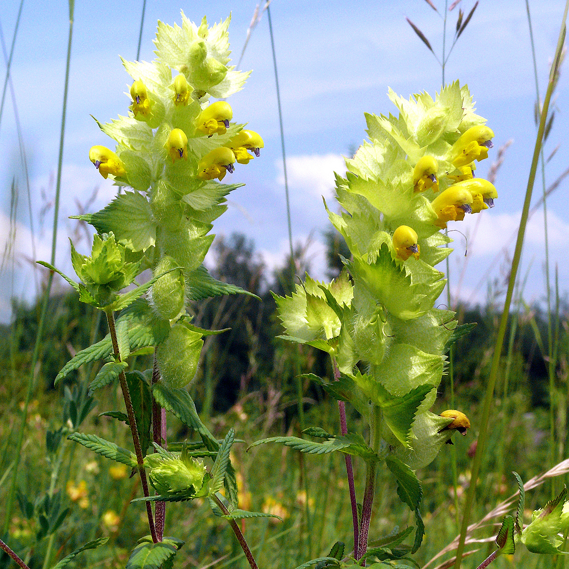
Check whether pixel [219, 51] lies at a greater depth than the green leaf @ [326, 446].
Yes
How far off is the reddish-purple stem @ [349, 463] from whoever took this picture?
22.5 centimetres
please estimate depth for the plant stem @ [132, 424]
21.3 centimetres
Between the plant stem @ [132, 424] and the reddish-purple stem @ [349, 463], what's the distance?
5.8 centimetres
